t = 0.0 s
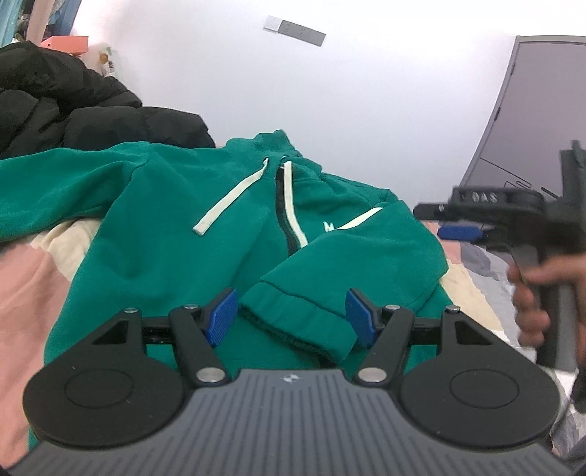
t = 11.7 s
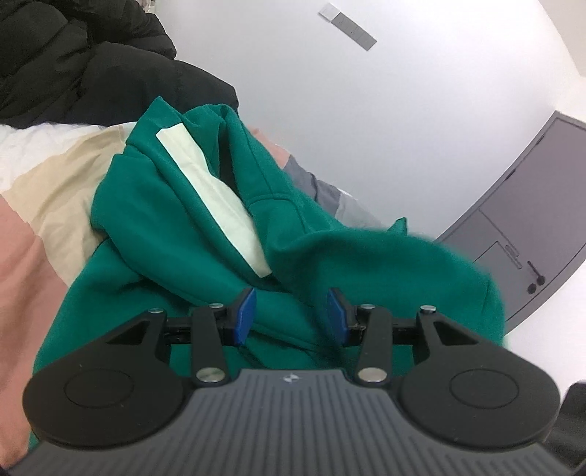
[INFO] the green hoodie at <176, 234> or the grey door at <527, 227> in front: green hoodie
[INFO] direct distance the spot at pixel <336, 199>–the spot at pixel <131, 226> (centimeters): 51
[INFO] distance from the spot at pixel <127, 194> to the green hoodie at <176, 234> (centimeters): 6
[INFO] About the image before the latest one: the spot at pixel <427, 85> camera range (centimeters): 139
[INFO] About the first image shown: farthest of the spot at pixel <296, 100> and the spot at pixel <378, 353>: spot at pixel <296, 100>
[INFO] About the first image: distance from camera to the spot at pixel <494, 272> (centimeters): 64
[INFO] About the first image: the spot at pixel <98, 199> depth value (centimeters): 25
